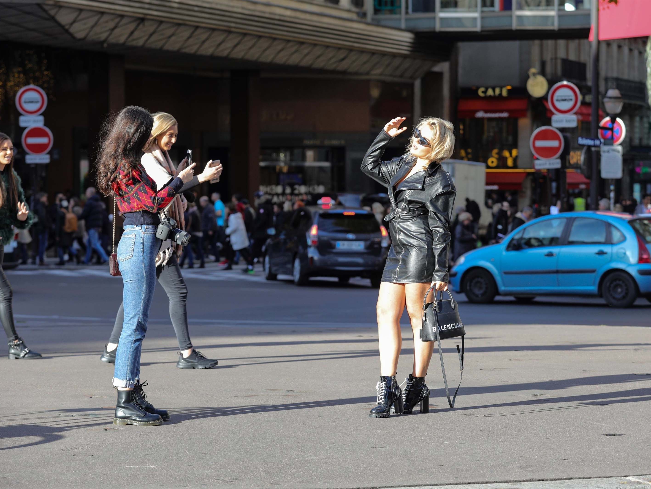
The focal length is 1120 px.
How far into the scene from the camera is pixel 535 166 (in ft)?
69.2

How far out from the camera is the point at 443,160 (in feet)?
21.9

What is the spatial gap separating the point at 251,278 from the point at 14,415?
16566mm

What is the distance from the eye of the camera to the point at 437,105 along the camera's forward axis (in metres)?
45.8

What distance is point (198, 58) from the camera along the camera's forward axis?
3562 centimetres

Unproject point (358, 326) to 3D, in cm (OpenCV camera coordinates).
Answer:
(38, 95, 1308)

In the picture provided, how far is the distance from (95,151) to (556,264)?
19142 millimetres

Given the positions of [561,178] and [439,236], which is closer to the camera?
[439,236]

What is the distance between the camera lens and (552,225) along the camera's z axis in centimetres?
1692

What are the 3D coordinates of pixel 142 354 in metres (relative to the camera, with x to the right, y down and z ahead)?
(-1.62, 0.97, 9.94)

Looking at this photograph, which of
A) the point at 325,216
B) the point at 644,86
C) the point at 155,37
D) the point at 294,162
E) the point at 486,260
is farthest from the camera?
the point at 644,86

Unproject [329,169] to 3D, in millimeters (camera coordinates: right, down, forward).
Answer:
(149, -2773, 41502)

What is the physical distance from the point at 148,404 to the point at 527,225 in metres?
11.5

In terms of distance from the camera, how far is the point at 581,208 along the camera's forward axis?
38567 mm

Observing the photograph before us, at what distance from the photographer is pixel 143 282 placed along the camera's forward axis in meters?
6.47

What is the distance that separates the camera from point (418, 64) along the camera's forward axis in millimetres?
40738

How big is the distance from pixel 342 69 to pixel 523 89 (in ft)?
52.0

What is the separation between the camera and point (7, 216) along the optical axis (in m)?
9.57

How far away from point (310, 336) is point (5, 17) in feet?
64.1

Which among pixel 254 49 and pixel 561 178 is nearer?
pixel 561 178

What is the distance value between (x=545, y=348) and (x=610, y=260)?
6294 millimetres

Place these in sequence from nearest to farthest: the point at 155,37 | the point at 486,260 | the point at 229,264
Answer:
the point at 486,260 < the point at 229,264 < the point at 155,37

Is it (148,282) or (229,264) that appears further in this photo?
(229,264)
